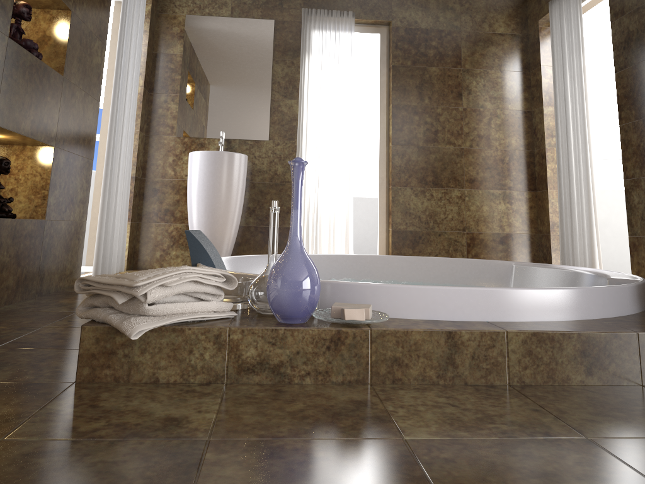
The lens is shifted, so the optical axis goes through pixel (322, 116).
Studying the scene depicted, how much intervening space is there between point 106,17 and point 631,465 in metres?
3.34

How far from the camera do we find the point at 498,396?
1.20 metres

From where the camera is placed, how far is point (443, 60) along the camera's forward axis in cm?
486

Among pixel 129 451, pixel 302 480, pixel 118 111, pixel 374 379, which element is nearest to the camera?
pixel 302 480

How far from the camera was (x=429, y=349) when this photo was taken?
4.26 feet

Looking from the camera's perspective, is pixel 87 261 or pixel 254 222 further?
pixel 254 222

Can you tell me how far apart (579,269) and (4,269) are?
2.45 meters

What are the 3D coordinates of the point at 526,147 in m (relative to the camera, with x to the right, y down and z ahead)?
(1.79, 0.27, 4.77)

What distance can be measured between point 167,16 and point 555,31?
325 centimetres

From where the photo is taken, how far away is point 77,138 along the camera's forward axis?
2.98 meters

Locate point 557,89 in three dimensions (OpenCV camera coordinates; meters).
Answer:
(1.89, -0.22, 4.37)

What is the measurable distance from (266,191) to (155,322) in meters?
3.29

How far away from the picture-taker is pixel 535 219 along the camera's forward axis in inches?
183

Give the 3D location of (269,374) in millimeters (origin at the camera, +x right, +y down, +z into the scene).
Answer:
(-123, 595, 1256)

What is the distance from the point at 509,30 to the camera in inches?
196

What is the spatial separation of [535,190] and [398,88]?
4.82ft

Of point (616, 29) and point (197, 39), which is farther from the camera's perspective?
point (197, 39)

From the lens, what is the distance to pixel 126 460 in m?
0.82

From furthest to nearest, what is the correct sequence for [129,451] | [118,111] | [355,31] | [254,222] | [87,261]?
[355,31]
[254,222]
[87,261]
[118,111]
[129,451]

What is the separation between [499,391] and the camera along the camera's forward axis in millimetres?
1238

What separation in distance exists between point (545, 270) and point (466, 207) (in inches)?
80.1

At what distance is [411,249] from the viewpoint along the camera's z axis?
14.8 ft

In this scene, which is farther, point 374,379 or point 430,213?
point 430,213
